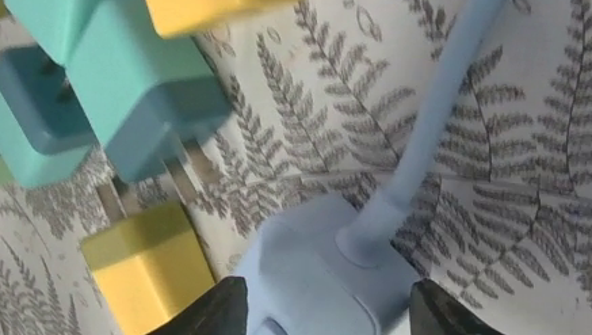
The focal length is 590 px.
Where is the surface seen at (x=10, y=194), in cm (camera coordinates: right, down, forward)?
(-15.1, 1.5, 31.8)

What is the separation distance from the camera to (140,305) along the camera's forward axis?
210 millimetres

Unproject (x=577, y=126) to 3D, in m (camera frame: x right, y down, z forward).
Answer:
(0.061, -0.009, 0.124)

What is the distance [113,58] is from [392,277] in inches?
4.11

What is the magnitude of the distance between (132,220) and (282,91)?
0.072 metres

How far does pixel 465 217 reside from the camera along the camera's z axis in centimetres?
14.6

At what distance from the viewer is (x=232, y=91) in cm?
19.0

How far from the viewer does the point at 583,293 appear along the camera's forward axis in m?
0.131

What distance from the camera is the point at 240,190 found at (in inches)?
7.85

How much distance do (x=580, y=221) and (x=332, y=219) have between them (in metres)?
0.063

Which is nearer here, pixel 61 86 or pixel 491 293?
pixel 491 293

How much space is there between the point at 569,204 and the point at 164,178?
0.147m

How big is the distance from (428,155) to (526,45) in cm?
3.5

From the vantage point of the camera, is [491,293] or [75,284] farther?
[75,284]

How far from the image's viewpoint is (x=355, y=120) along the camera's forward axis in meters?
0.161

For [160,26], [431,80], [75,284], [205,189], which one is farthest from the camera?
[75,284]

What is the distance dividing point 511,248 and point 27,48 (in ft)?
0.626

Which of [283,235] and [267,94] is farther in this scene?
[267,94]

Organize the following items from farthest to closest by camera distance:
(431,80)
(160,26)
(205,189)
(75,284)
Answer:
(75,284) → (205,189) → (160,26) → (431,80)

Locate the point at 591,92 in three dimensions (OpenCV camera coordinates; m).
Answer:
(0.062, -0.016, 0.120)

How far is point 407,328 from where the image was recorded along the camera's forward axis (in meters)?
0.167

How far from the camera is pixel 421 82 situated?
0.146 meters

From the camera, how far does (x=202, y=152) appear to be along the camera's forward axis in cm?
19.7
